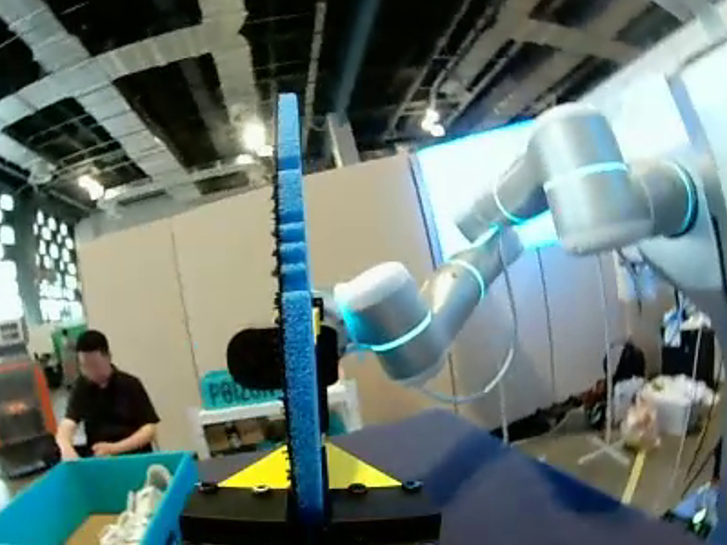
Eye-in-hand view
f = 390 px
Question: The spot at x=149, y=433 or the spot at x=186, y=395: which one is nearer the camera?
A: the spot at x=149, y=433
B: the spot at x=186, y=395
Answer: A

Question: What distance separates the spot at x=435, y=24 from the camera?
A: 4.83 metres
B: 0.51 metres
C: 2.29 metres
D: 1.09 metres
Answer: A

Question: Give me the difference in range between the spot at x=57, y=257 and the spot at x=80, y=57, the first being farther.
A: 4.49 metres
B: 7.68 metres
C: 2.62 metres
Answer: C

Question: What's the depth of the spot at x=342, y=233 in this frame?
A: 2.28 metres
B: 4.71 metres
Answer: A

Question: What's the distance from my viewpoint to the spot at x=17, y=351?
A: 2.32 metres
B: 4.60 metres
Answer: A

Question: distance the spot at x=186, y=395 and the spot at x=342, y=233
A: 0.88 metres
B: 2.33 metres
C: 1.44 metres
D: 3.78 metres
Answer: C

